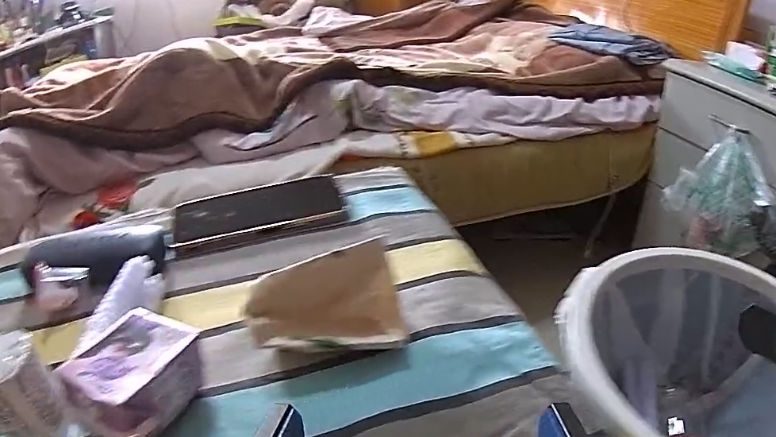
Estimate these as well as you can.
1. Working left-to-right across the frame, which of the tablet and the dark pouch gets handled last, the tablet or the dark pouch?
the tablet
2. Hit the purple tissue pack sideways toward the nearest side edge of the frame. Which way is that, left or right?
left
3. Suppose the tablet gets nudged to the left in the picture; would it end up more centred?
no
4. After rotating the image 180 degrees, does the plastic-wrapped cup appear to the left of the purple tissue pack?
no
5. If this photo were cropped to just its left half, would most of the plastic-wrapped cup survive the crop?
yes
